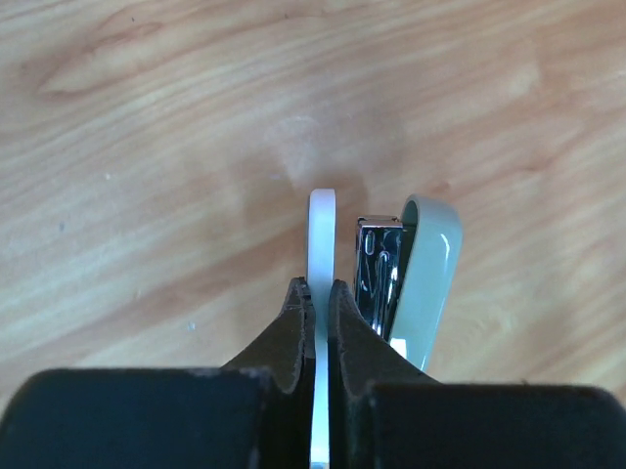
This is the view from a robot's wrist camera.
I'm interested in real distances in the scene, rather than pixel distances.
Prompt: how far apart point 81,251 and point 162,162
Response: 5 centimeters

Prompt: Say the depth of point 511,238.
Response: It's about 22 centimeters away.

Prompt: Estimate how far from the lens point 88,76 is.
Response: Estimated at 15 centimeters.

